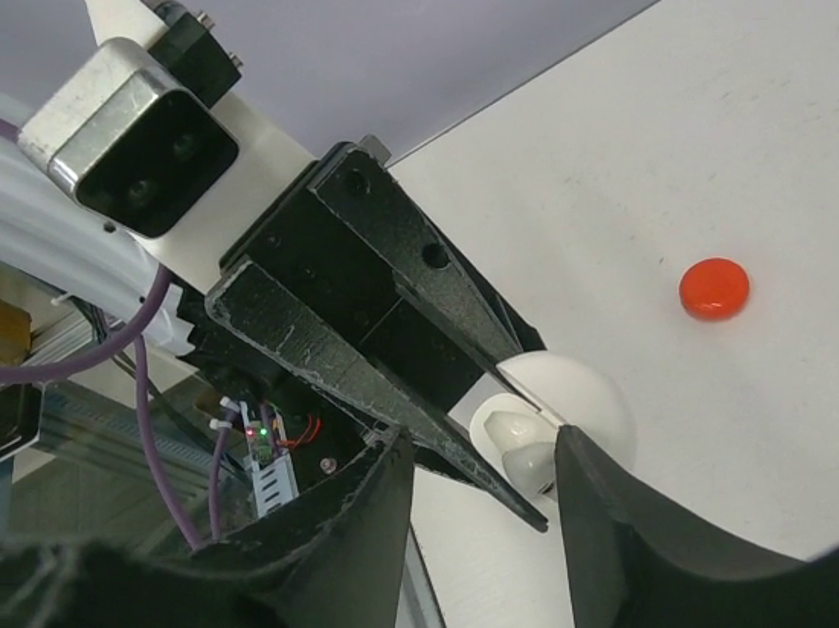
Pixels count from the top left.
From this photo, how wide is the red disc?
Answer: approx. 4.9 centimeters
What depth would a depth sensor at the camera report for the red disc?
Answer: approx. 43.3 centimeters
